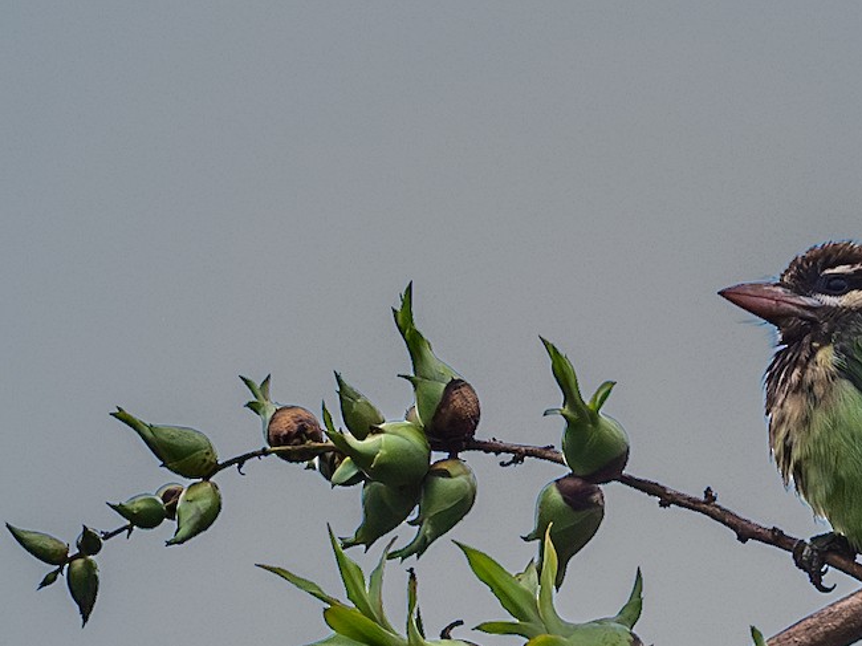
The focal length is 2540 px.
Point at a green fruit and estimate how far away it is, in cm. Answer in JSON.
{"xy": [174, 446], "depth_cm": 86.0}
